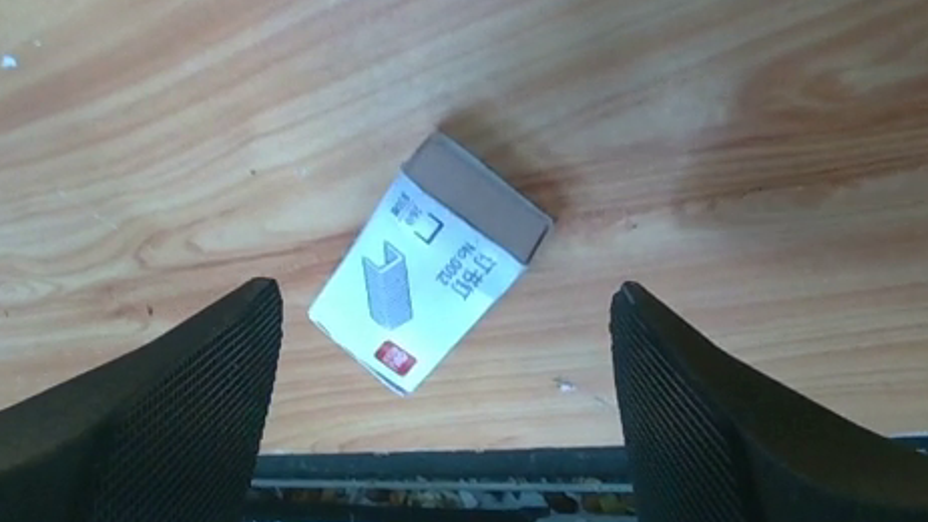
remaining gripper advance to the small white box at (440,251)?
1.6 centimeters
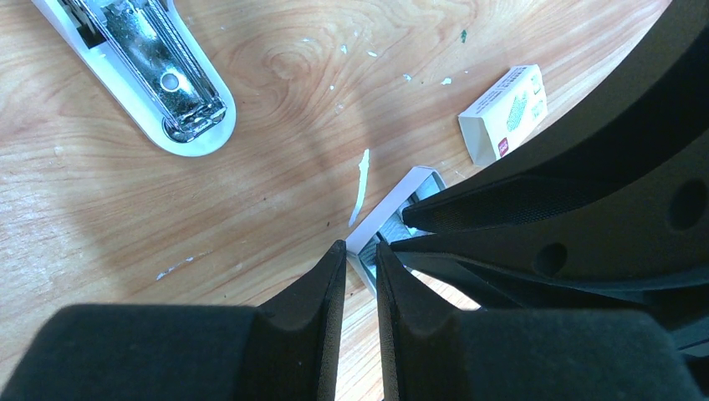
remaining gripper advance to the small white box at (501,119)?
6.9 centimeters
